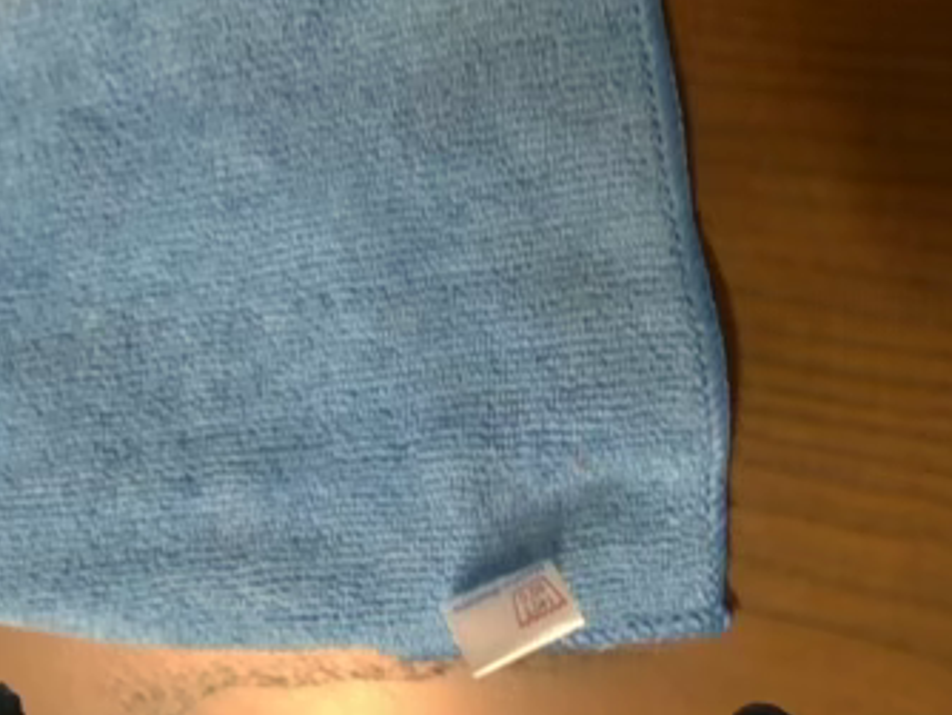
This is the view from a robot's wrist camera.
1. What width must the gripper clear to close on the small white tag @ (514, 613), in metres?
0.014 metres
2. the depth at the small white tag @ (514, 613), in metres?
0.177 metres
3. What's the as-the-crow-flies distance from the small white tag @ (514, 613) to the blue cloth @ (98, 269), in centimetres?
10.7 centimetres
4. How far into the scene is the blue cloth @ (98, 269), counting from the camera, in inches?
7.3 inches
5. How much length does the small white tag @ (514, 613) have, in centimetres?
2.4 centimetres
